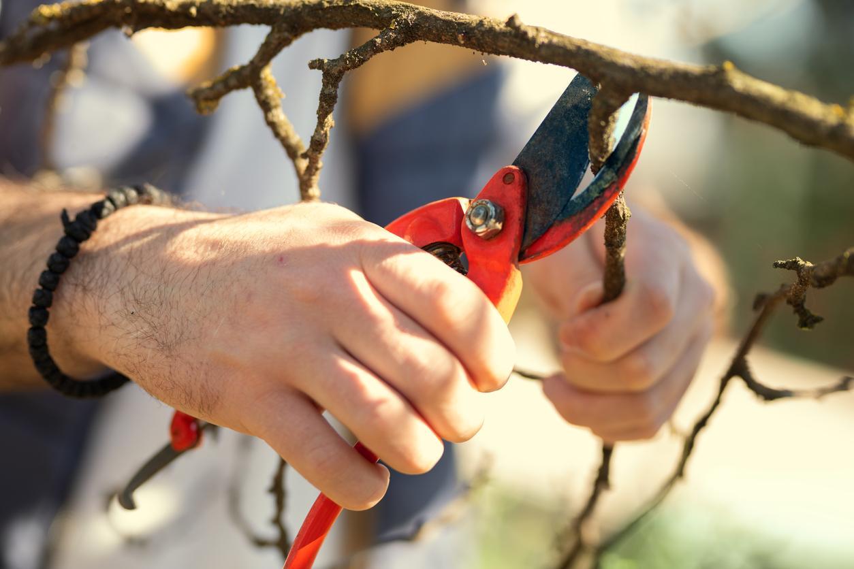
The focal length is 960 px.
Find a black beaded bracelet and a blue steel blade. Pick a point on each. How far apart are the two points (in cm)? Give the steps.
Black beaded bracelet: pixel (52, 280), depth ≈ 35.1 cm
Blue steel blade: pixel (556, 158), depth ≈ 30.8 cm
Difference in the image plane ≈ 18.2 cm
Depth difference = 35.1 - 30.8 = 4.3 cm
Total distance = sqrt(difference in the image plane^2 + depth difference^2) = sqrt(18.2^2 + 4.3^2) = 18.7 cm
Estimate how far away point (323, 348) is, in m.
0.28
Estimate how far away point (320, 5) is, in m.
0.30
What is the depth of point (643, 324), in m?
0.39
